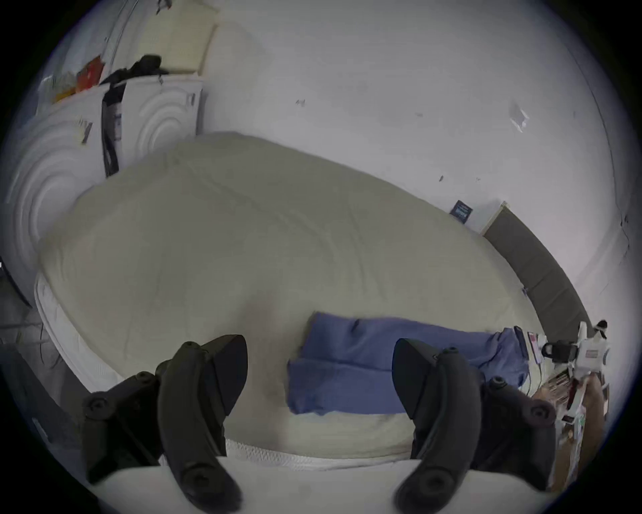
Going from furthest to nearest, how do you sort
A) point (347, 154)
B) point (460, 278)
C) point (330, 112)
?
1. point (347, 154)
2. point (330, 112)
3. point (460, 278)

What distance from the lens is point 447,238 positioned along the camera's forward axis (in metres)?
0.72

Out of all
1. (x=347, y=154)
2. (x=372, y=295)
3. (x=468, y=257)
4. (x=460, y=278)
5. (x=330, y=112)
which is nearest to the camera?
(x=372, y=295)

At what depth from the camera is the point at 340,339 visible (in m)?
0.26

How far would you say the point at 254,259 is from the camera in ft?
1.03

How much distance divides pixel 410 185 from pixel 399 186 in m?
0.08

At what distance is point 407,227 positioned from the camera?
62.3 cm

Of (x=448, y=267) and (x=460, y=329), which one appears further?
(x=448, y=267)

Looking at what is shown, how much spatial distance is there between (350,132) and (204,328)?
3.673 ft

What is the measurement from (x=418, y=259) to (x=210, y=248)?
51.0 cm

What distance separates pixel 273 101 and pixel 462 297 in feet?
4.18

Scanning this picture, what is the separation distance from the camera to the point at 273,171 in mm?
598

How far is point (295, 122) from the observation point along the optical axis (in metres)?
0.90

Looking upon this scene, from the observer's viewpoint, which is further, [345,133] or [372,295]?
[345,133]

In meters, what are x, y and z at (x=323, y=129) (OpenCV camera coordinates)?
(0.013, -0.730, 0.919)

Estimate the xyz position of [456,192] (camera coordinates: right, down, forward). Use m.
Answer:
(0.938, -0.456, 1.051)

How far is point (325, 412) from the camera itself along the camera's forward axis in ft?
0.61

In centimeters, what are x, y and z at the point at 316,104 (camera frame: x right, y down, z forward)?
(-2.8, -84.6, 82.5)

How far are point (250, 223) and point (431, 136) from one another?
113.4 centimetres

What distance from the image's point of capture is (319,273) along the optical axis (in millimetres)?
341

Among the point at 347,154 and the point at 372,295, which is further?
the point at 347,154

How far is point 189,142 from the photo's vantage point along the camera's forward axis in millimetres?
639

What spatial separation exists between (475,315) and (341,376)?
1.488 ft
